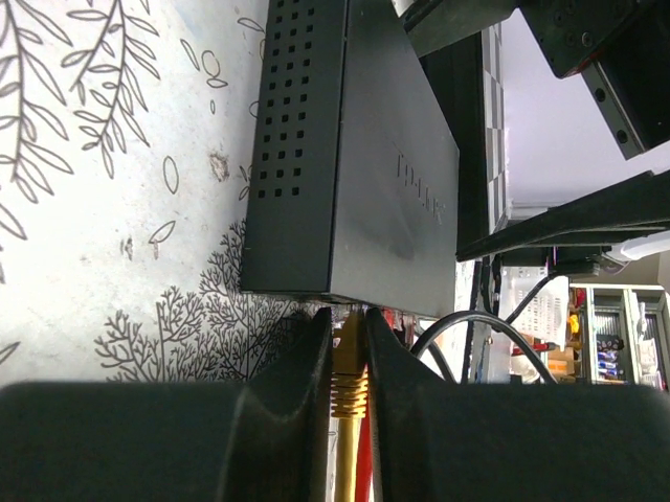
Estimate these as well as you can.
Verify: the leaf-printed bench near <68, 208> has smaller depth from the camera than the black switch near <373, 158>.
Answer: yes
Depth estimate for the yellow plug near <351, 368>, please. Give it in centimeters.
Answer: ~13.2 centimeters
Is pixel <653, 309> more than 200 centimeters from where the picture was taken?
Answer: yes
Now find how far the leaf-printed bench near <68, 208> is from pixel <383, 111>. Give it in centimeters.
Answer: ~9.2 centimeters
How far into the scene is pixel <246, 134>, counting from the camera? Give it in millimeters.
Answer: ~118 millimeters
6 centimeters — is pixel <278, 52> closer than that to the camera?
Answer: no
